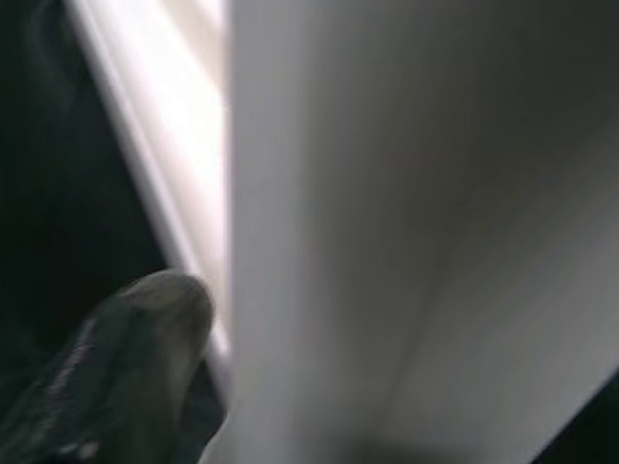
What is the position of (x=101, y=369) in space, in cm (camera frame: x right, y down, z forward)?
(-2.4, 1.6, 6.2)

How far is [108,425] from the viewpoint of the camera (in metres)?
0.062

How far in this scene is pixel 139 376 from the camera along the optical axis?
0.070m

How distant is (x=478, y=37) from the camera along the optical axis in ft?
0.334

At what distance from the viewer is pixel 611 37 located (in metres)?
0.095

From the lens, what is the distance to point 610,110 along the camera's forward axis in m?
0.099

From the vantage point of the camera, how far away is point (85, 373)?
0.061 metres

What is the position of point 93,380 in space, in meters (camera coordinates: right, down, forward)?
(-0.024, 0.017, 0.061)

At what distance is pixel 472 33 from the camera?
102 millimetres

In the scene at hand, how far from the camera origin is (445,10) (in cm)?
10.0

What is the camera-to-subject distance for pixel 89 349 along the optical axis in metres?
0.064
